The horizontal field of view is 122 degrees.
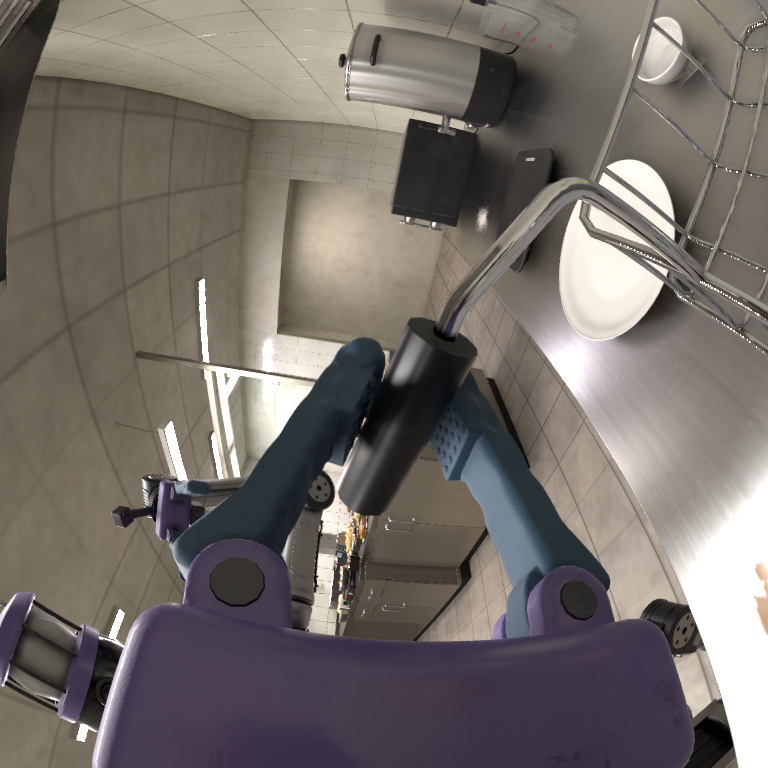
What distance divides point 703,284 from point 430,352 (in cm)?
9.9

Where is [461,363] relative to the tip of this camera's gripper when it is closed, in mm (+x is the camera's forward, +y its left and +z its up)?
(-42, -14, 4)

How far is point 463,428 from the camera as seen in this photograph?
10.1 centimetres

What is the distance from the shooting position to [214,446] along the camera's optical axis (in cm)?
407.3

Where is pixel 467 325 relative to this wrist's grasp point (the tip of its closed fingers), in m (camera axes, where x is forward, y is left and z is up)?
(3.784, -0.923, 0.649)

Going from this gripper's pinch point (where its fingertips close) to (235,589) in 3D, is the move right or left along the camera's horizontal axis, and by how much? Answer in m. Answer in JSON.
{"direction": "left", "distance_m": 0.030}

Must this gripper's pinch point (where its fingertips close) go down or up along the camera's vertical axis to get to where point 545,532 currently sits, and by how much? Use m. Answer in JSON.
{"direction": "down", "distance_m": 0.036}

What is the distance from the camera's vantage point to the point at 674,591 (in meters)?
0.80

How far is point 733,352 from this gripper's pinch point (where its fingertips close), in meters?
0.24

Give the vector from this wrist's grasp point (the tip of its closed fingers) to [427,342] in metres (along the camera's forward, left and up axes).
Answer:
(-0.044, -0.005, 0.009)

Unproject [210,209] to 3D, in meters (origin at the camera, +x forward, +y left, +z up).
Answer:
(2.925, 1.668, 1.678)

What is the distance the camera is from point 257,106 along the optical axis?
233.3 centimetres

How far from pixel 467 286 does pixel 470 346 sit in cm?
1.9

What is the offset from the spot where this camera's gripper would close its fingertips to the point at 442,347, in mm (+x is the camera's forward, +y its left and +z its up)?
(-43, -9, 8)

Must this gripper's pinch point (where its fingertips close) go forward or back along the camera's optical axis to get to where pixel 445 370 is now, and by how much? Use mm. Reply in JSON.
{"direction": "back", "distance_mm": 42}

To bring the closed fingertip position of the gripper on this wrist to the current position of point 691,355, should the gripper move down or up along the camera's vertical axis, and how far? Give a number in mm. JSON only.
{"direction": "up", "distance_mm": 20}

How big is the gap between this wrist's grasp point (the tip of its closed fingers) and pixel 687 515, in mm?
243

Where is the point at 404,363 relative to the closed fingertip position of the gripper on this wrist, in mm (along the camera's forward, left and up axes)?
(-38, 1, 4)

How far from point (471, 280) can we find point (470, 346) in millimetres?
20

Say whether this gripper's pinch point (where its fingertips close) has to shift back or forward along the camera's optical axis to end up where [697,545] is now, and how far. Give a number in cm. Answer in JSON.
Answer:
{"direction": "forward", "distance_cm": 3.3}
